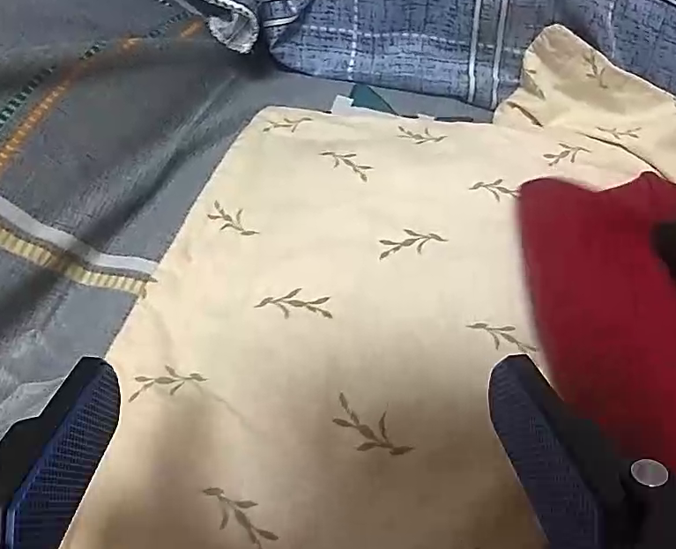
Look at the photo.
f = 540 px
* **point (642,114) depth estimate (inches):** 10.0
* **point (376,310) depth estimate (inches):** 7.0
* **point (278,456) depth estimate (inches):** 5.8
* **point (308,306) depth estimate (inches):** 7.1
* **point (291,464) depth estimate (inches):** 5.7
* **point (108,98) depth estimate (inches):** 8.0
